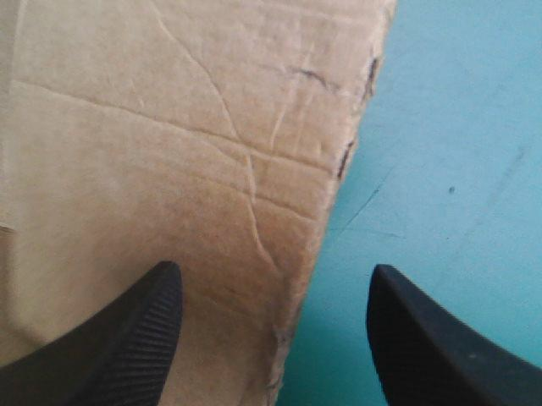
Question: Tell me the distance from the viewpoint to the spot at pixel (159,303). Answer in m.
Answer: 0.100

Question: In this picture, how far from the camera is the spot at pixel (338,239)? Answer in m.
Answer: 0.222

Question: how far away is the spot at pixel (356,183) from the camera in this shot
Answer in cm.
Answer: 21.7

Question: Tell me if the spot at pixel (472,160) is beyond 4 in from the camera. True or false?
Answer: true

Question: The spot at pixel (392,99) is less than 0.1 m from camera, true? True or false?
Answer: false

